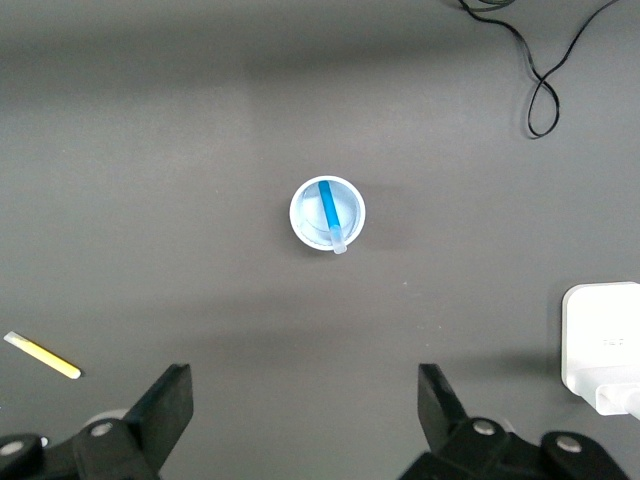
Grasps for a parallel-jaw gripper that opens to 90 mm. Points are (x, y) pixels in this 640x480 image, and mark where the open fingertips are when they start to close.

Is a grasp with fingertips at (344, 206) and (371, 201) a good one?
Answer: Yes

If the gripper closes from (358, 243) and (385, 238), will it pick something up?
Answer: No

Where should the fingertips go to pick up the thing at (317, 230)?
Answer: [[348, 253], [363, 184]]

